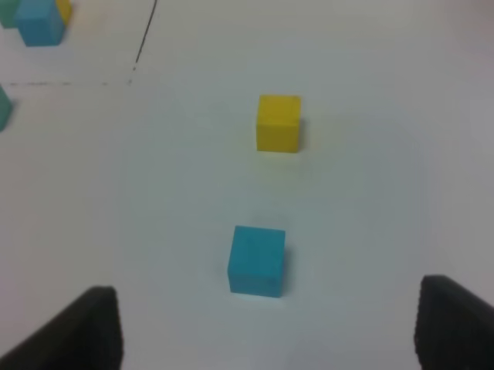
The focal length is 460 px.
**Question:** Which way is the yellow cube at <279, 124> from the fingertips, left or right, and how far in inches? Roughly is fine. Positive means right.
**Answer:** 1

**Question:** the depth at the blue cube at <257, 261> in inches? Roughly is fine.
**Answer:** 13

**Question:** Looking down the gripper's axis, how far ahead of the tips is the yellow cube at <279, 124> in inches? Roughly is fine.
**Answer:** 13

